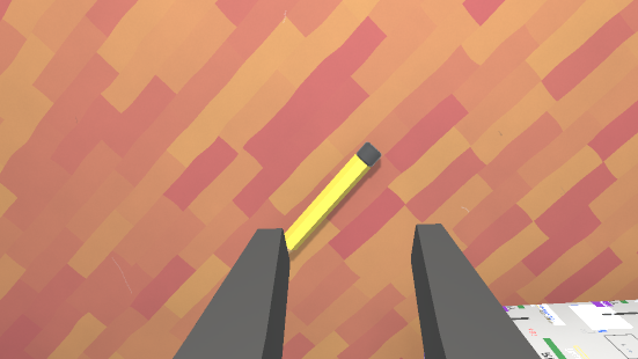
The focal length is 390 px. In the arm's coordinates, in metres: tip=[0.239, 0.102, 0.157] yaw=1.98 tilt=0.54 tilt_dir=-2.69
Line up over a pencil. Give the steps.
Pencil: pixel (331, 196)
Spot straight below the gripper: (351, 184)
Offset right in the image: about -0.010 m
Offset up in the image: about -0.006 m
Image right, in the arm's axes = (cos(yaw), sin(yaw)) = (cos(1.98), sin(1.98)) = (-0.398, 0.917)
Image up, in the arm's axes = (-sin(yaw), cos(yaw)) = (-0.917, -0.398)
Move = offset right * image right + offset up * image up = -0.010 * (-0.398, 0.917) + (-0.006) * (-0.917, -0.398) = (0.009, -0.007) m
New position = tip + move = (0.239, 0.102) + (0.009, -0.007) = (0.248, 0.095) m
Distance to move = sqrt(0.009^2 + (-0.007)^2) = 0.011 m
Already lined up (within 0.02 m)? 0.011 < 0.02, so yes
